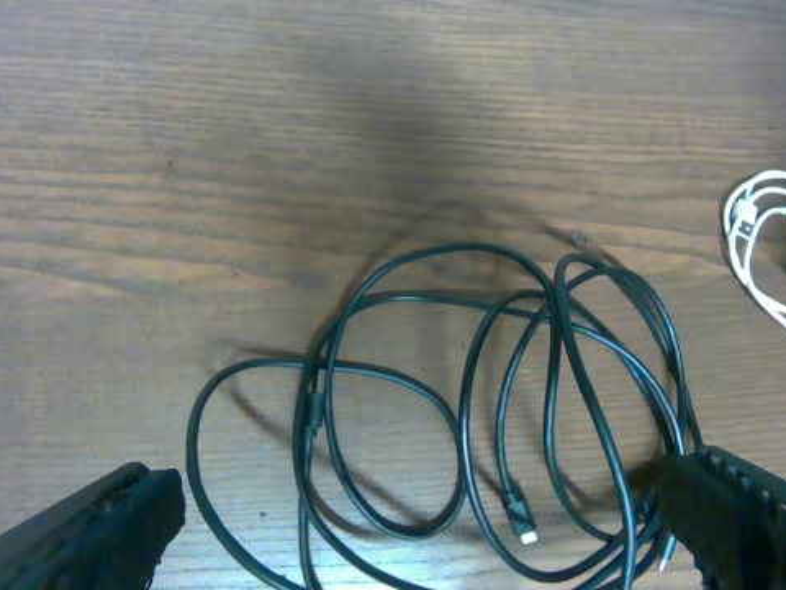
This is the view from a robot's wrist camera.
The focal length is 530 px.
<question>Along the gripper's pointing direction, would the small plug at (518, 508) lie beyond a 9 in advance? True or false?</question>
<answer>false</answer>
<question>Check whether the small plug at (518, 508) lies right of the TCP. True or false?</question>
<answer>true</answer>
